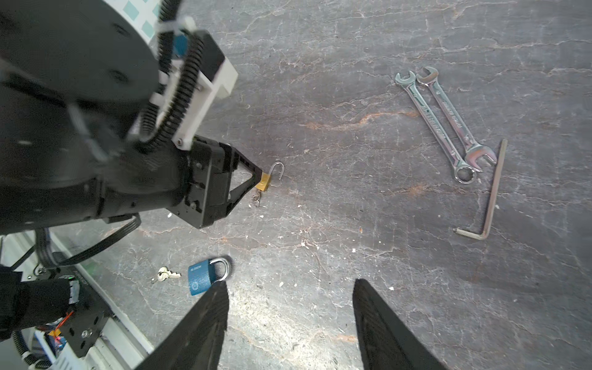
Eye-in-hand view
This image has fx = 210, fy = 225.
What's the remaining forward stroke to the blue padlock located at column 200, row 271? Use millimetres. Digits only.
143
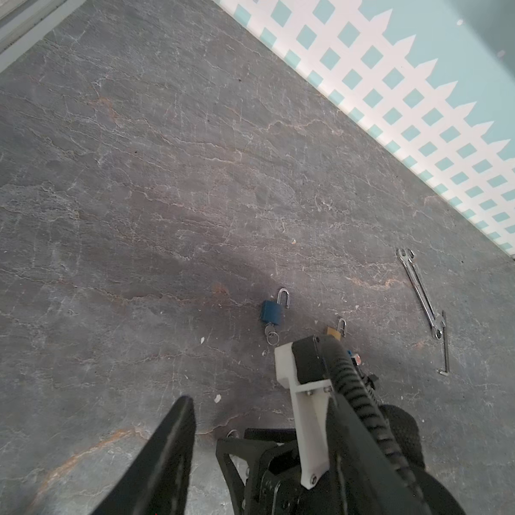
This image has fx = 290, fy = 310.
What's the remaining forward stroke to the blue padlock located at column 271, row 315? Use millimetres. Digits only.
228
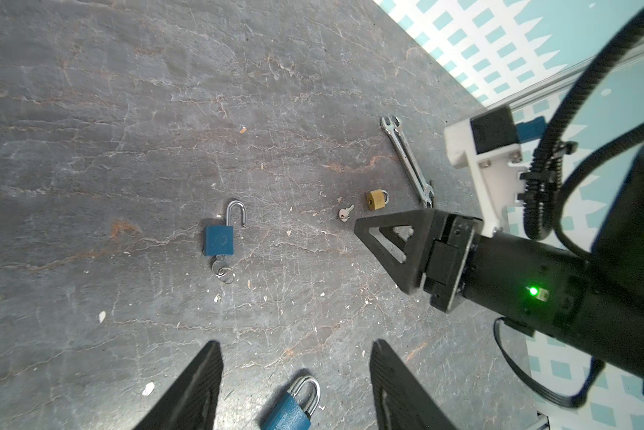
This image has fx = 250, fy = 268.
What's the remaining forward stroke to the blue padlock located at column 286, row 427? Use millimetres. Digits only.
53
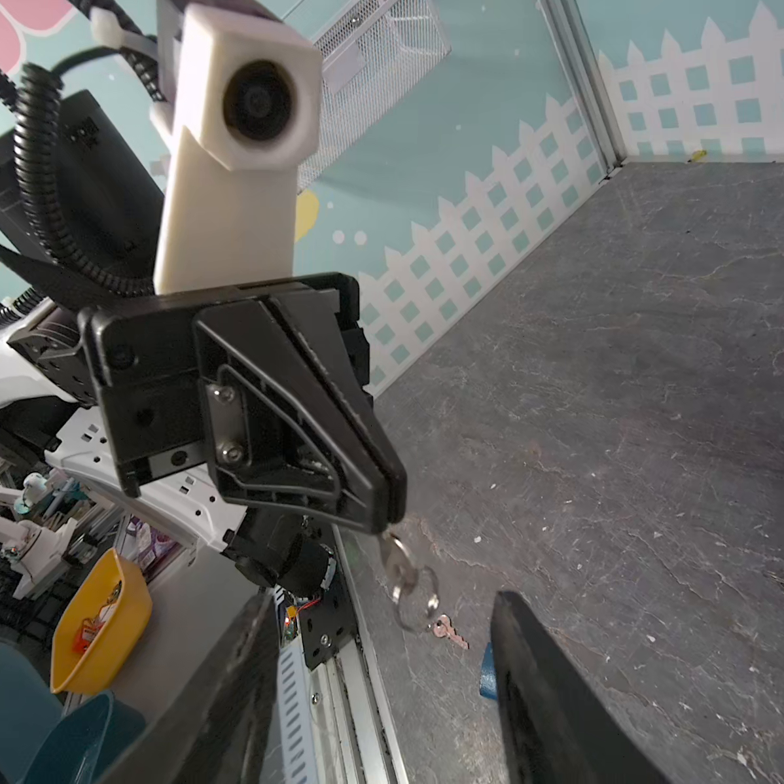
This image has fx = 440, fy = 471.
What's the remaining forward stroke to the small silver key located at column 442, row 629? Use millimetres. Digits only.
213
